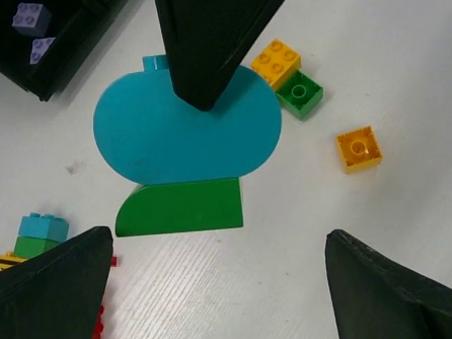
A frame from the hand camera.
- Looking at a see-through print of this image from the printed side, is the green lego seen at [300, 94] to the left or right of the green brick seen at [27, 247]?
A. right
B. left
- A.
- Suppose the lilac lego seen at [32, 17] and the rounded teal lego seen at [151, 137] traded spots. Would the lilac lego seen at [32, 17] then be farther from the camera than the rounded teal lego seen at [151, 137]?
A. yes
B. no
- B.
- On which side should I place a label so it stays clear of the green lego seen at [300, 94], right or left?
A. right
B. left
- B.
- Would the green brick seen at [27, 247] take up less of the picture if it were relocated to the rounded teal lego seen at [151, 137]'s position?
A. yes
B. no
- B.
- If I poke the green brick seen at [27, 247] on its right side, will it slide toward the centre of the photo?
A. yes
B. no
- B.
